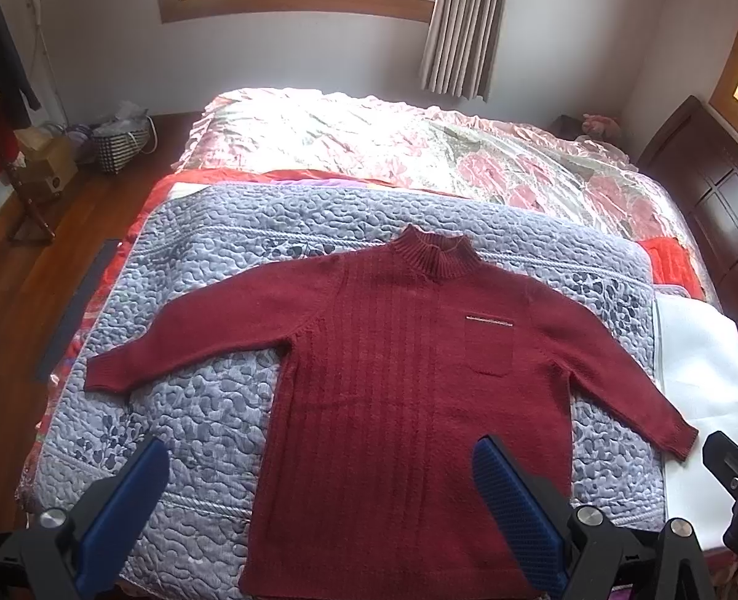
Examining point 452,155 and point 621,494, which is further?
point 452,155

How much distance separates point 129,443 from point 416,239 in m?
0.604

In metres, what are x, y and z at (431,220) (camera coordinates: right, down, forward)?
(0.120, -0.151, 0.700)

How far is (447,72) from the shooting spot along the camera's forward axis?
5.156 ft

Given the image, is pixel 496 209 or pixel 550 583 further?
pixel 496 209

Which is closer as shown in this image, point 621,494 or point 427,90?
point 621,494

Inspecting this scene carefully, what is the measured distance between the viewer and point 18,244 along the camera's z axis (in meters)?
1.343

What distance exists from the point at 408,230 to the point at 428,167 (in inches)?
24.22

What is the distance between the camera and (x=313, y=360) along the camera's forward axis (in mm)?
532

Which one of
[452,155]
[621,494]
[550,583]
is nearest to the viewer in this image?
[550,583]

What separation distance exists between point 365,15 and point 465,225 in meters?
1.452

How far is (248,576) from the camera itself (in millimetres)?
360

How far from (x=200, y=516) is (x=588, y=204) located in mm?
1414

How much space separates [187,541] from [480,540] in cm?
39.5

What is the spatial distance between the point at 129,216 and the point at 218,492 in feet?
5.324

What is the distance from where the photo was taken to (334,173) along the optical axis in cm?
111.4

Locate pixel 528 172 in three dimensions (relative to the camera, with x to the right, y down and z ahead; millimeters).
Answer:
(593, -470, 1240)

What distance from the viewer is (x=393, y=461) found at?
0.471 m

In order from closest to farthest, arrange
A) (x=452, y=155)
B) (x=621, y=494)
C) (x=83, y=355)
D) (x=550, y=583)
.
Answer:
1. (x=550, y=583)
2. (x=621, y=494)
3. (x=83, y=355)
4. (x=452, y=155)

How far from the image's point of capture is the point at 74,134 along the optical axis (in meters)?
1.633

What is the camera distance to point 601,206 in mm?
1148

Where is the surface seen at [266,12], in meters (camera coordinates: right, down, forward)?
(-0.442, -1.445, 1.413)

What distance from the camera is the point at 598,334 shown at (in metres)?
0.606
